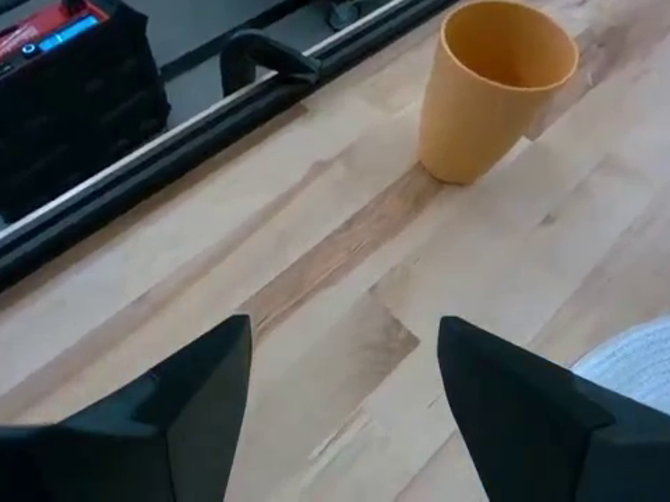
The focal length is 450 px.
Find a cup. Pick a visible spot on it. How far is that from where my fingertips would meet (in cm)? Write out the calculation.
Where the fingertips would meet: at (346, 334), depth: about 11.0 cm
Cup: at (505, 60), depth: about 29.5 cm
Forward = object depth - fingertip depth = 29.5 - 11.0 = 18.5 cm
Right of the fingertips: about 12.3 cm
Down from the fingertips: about -14.7 cm
Distance = sqrt(forward^2 + right^2 + down^2) = sqrt(18.5^2 + 12.3^2 + (-14.7)^2) = 26.6 cm
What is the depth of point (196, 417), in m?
0.07
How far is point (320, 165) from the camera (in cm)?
33.7
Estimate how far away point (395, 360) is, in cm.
27.2
